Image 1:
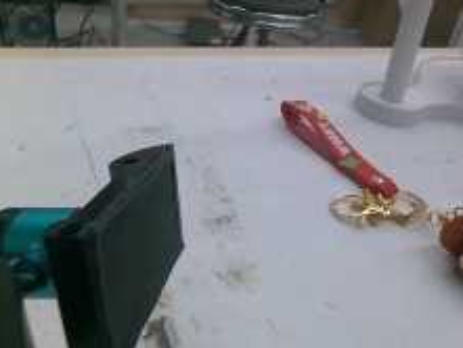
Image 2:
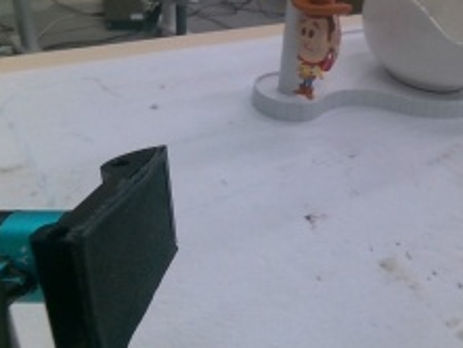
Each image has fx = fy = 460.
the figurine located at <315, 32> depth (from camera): 298 millimeters
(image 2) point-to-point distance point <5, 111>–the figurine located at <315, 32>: 217 millimeters
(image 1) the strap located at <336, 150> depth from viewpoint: 297 millimeters
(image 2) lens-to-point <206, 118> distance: 341 millimeters
